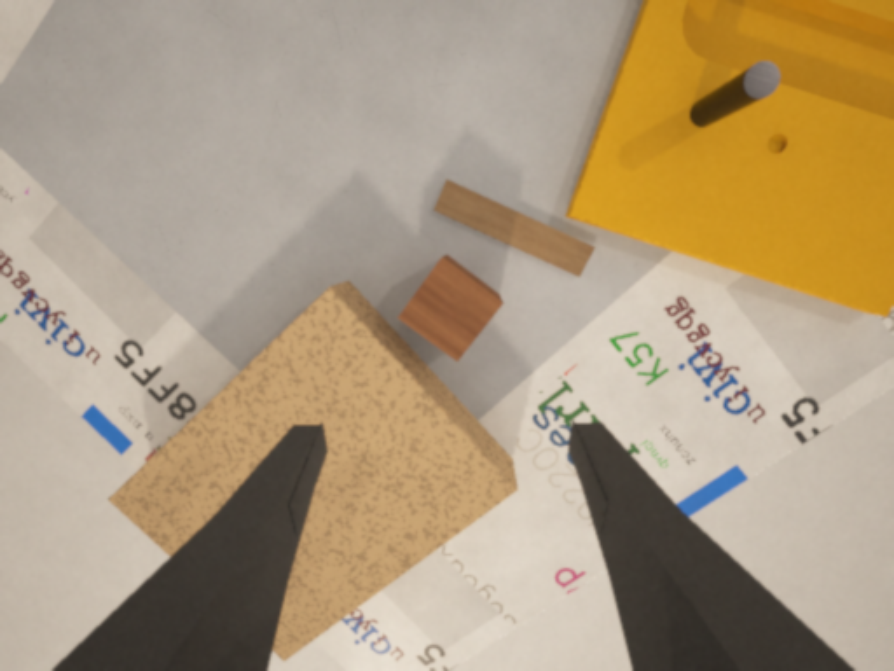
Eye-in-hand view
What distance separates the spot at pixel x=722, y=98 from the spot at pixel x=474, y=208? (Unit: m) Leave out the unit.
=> 0.116
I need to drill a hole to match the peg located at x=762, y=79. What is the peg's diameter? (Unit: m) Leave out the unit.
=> 0.013
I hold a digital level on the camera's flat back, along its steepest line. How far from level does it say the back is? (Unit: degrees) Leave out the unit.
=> 13
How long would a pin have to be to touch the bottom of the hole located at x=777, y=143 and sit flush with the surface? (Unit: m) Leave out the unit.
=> 0.004
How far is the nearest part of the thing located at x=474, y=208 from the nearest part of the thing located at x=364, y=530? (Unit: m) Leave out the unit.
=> 0.062
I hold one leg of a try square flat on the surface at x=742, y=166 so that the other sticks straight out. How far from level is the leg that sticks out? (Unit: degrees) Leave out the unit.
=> 90
